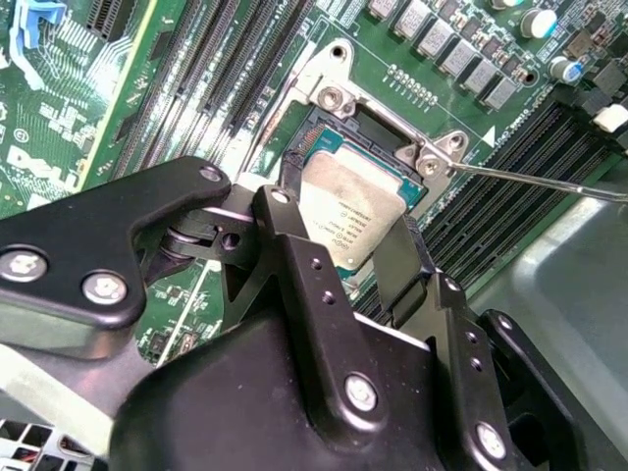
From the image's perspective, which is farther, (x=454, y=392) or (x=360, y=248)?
(x=360, y=248)

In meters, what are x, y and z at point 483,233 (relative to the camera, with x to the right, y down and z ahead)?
(0.074, 0.000, 0.168)

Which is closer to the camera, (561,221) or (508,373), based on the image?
(508,373)

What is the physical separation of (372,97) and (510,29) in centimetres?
5.0

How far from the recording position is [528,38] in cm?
13.0

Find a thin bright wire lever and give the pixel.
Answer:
[535, 183]

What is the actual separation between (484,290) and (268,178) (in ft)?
0.38

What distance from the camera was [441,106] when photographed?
0.14 meters

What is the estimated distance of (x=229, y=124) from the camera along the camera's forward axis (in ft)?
0.46

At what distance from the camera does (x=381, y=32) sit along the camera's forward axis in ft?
0.42

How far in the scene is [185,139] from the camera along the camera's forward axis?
14.2cm

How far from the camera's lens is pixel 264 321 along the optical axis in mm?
74

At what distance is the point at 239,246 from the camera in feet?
0.36

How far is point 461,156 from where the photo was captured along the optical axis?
0.497 feet

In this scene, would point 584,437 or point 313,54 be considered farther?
point 313,54

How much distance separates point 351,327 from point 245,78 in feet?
0.32

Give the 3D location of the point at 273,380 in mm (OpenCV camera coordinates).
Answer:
(-7, 24, 64)

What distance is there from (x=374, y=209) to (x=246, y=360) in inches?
3.90
